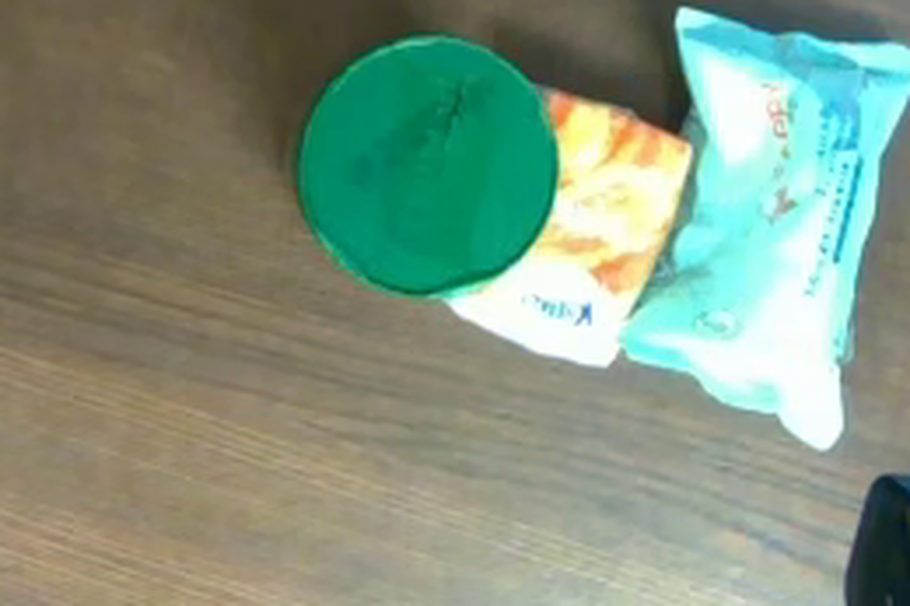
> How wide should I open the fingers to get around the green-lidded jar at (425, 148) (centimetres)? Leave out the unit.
6.4
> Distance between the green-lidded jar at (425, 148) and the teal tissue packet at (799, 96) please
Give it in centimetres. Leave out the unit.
13.2
